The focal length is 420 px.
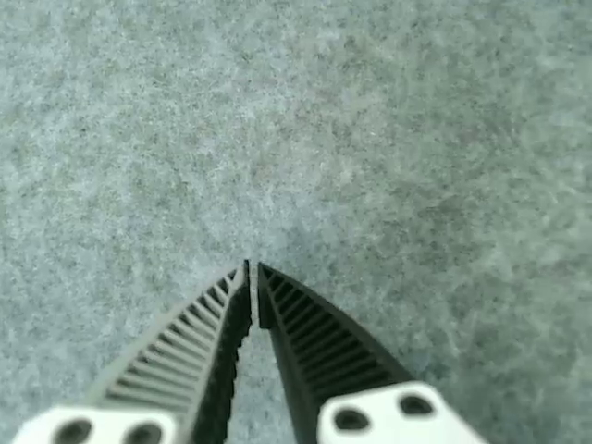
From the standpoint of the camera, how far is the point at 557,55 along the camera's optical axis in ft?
0.517

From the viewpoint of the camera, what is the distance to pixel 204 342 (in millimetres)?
94

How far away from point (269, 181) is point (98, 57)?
3.64 inches

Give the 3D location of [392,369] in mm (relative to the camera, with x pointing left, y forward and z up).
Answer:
(-20, 85, -30)

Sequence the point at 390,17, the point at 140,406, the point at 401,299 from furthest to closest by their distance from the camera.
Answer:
the point at 390,17, the point at 401,299, the point at 140,406

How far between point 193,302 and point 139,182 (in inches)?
2.99

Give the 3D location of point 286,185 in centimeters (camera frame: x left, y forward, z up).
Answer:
(0.3, 15.7, 1.4)

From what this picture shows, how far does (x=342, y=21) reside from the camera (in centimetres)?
16.9

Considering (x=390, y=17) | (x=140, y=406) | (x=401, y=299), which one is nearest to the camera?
(x=140, y=406)

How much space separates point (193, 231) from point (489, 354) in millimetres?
112

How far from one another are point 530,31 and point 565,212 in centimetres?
7.1

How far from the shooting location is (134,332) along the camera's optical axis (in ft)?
0.500

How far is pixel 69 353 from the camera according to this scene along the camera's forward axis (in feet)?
0.504

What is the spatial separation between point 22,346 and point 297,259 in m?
0.108

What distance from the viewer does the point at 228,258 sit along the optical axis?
0.506 ft

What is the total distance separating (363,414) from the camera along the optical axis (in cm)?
7.2

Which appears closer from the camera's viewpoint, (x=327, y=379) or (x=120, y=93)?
(x=327, y=379)

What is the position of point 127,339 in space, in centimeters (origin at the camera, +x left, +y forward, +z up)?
(6.1, 15.2, -4.2)

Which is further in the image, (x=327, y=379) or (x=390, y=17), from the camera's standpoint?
(x=390, y=17)

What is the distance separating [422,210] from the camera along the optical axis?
15.1 centimetres

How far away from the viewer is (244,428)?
0.468 feet

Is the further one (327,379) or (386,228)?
(386,228)

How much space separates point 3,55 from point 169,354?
0.170 metres
